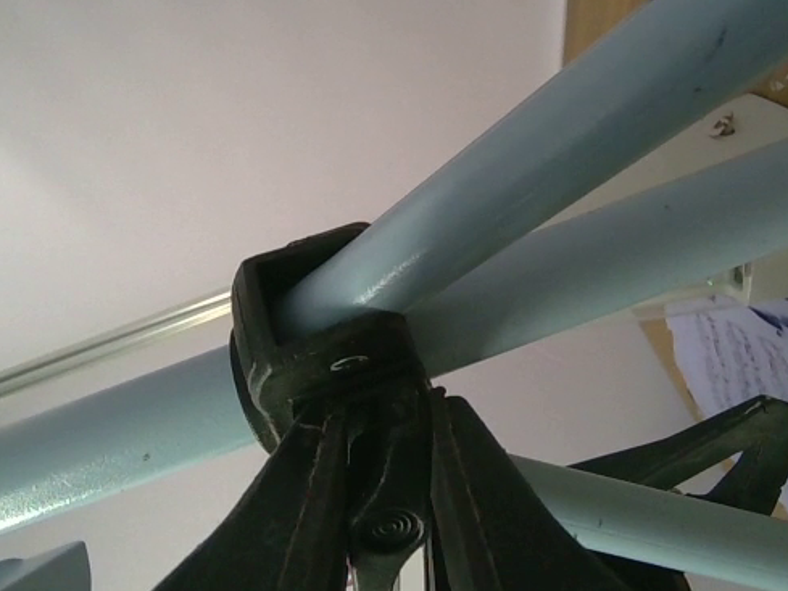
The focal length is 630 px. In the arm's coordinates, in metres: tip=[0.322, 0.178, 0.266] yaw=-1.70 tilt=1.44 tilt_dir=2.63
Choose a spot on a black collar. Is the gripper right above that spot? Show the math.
Black collar: at (327, 350)
Where the gripper would land: right of the picture
Offset right in the picture ≈ -0.017 m
Offset up in the picture ≈ 0.008 m
Picture right, in the arm's axes = (cos(yaw), sin(yaw)) = (cos(-1.70), sin(-1.70)) = (-0.129, -0.992)
Picture up, in the arm's axes = (-sin(yaw), cos(yaw)) = (0.992, -0.129)
Move = offset right × picture right + offset up × picture up = -0.017 × (-0.129, -0.992) + 0.008 × (0.992, -0.129) = (0.010, 0.016) m
Goal = tip + move = (0.322, 0.178) + (0.010, 0.016) = (0.332, 0.194) m
Length of the move = √(0.010² + 0.016²) = 0.019 m
Lined up (within 0.02 m)? 0.019 < 0.02, so yes
